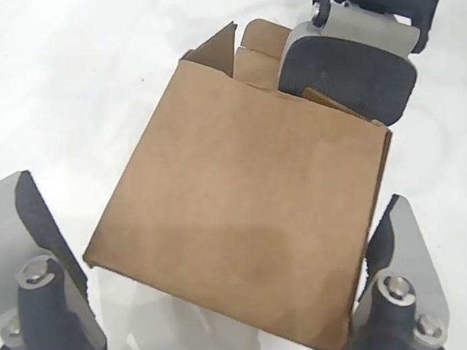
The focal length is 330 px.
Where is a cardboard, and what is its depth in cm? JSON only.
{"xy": [240, 207], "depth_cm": 9.8}
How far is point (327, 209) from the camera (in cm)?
10.4
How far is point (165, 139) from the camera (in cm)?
11.3
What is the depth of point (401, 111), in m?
0.144
